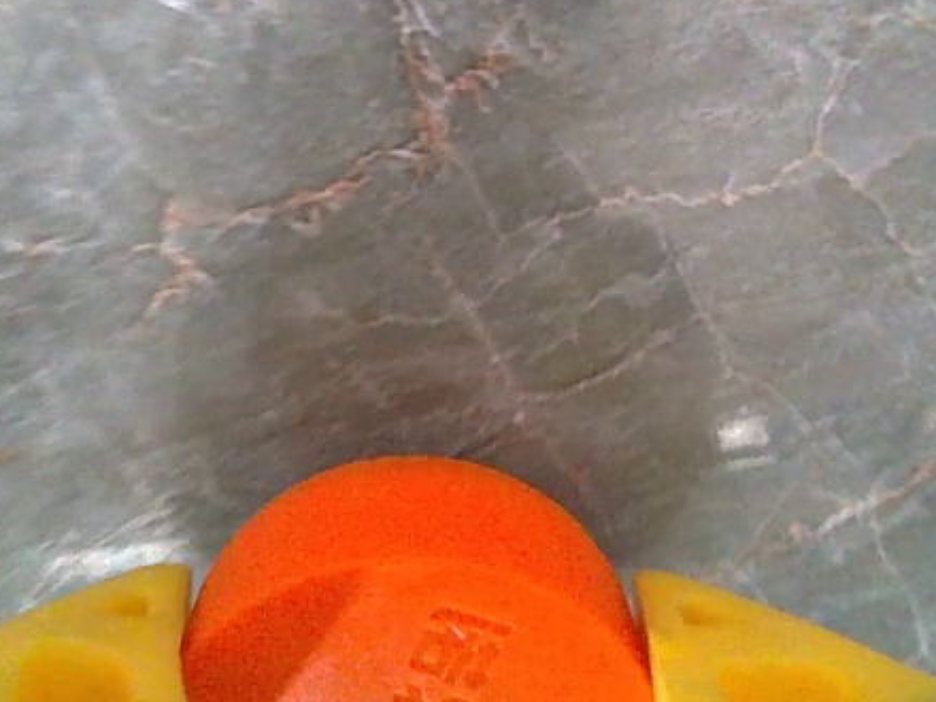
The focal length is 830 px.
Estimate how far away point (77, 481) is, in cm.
10.0
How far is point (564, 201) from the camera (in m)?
0.09
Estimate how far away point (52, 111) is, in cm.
8.5
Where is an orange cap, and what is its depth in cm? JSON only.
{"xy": [411, 645], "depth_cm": 6.9}
